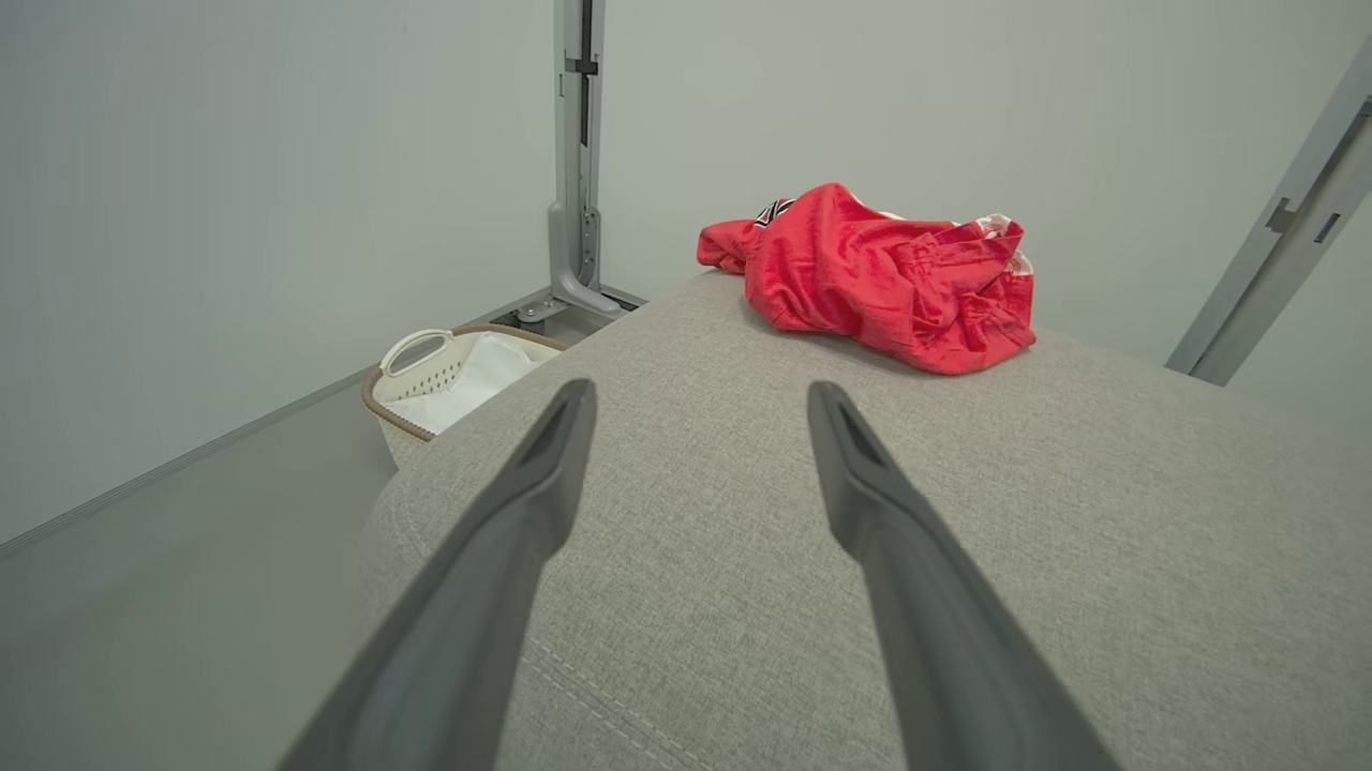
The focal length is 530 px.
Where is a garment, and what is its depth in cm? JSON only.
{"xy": [879, 280], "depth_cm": 37.8}
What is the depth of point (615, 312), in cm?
103.5
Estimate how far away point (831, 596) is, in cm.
23.3
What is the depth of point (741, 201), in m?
0.90
